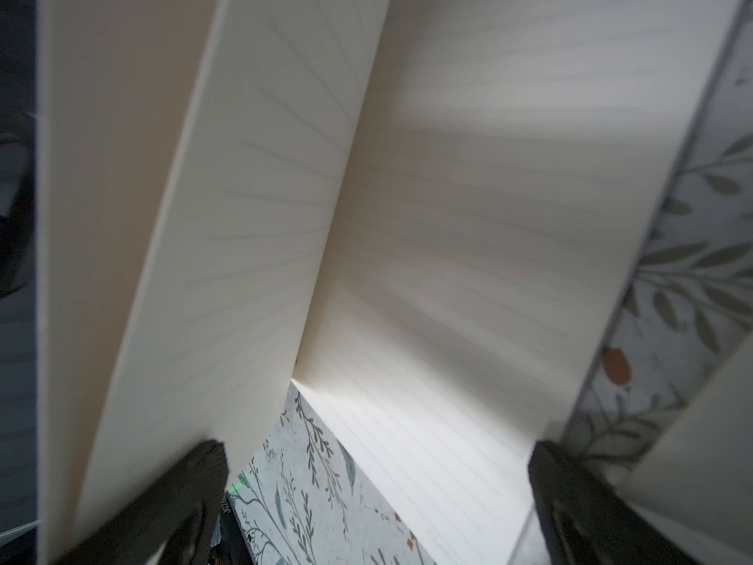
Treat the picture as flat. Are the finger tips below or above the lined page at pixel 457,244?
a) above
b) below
b
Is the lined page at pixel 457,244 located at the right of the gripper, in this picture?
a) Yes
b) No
a
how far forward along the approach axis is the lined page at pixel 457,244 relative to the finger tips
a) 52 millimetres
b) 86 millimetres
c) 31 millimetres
a
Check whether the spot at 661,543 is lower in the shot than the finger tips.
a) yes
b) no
a
